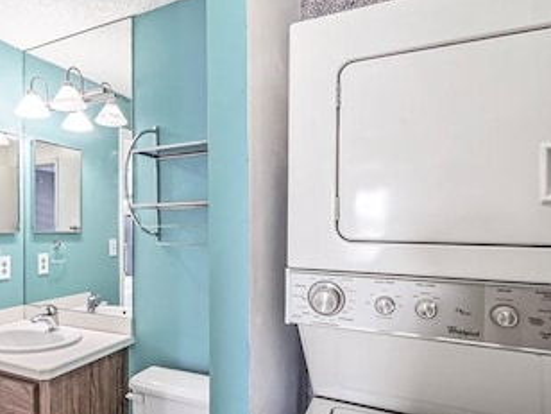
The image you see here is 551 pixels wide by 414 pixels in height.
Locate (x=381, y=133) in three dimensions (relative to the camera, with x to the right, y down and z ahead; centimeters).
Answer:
(19, -14, 93)

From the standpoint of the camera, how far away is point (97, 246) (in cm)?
211

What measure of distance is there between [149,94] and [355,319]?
61.8 inches

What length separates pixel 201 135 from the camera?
1923 mm

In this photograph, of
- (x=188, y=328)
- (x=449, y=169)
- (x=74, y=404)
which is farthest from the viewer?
(x=188, y=328)

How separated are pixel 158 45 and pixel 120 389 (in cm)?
172

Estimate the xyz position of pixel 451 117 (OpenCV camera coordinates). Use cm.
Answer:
(31, -16, 90)

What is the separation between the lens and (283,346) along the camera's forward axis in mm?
1185

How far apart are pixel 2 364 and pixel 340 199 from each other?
59.3 inches

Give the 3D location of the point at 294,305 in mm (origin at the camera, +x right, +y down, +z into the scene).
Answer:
(28, 223, 940)

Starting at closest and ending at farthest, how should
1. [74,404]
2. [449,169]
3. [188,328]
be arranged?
1. [449,169]
2. [74,404]
3. [188,328]

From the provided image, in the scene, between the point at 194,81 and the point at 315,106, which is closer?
the point at 315,106

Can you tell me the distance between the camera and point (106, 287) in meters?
2.05

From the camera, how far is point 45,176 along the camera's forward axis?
7.33 feet

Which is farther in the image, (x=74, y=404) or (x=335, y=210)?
(x=74, y=404)

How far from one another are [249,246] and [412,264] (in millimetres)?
315

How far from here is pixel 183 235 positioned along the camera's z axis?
1913 mm

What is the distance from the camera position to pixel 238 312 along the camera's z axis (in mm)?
895

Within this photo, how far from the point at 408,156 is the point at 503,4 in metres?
0.30

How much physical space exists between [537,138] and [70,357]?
1651 millimetres

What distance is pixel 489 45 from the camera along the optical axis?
90 centimetres

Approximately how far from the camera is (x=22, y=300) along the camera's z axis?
2162 mm

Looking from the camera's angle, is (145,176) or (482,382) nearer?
(482,382)
